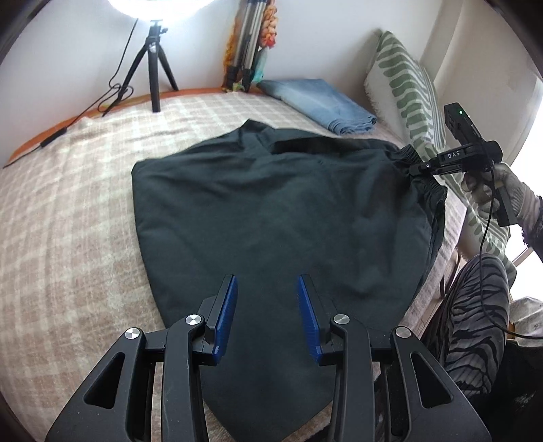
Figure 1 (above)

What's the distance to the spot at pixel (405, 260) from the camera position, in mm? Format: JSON {"answer_mm": 173}
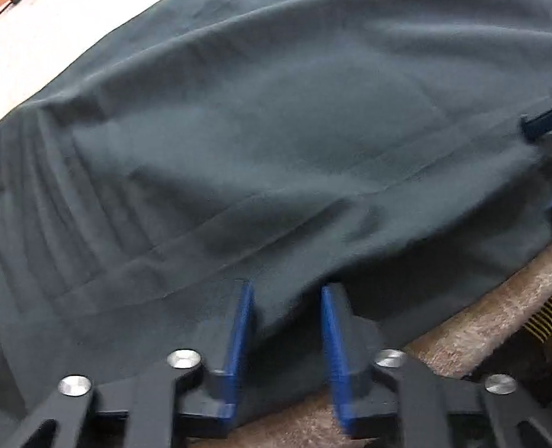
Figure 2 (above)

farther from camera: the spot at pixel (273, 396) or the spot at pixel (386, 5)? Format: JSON {"answer": "spot at pixel (386, 5)"}
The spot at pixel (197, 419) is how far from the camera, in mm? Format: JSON {"answer_mm": 63}
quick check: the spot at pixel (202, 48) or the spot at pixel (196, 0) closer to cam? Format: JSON {"answer": "spot at pixel (202, 48)"}
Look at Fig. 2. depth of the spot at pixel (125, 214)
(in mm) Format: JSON {"answer_mm": 123}
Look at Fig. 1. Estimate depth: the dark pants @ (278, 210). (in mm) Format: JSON {"answer_mm": 180}
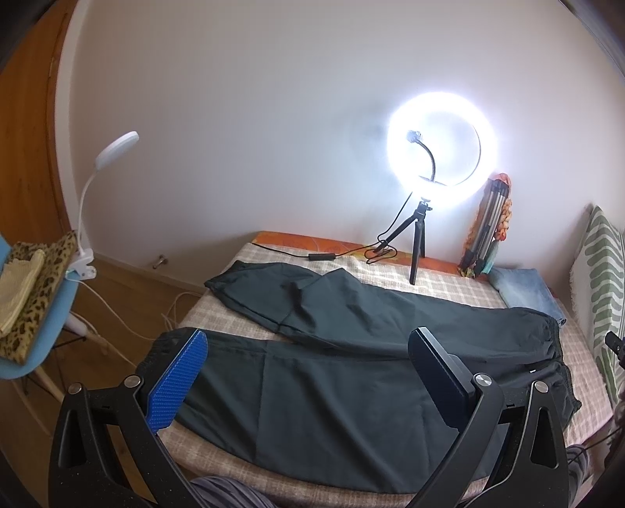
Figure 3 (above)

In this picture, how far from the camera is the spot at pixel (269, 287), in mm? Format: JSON {"answer_mm": 467}
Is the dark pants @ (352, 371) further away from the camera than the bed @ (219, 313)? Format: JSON {"answer": false}
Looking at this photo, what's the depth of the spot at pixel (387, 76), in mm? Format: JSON {"answer_mm": 394}
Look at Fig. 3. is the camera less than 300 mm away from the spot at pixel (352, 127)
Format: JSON {"answer": false}
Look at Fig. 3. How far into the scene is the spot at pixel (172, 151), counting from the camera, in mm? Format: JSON {"answer_mm": 579}
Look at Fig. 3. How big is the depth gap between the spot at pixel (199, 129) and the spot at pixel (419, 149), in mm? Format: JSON {"answer_mm": 92}
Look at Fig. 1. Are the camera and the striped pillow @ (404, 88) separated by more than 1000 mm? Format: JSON {"answer": false}
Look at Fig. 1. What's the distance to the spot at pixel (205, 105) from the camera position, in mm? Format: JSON {"answer_mm": 334}
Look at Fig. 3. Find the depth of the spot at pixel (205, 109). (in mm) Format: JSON {"answer_mm": 505}
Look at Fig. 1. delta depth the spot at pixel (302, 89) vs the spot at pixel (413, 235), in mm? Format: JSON {"answer_mm": 256}
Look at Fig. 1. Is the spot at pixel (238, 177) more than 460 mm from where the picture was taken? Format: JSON {"answer": false}
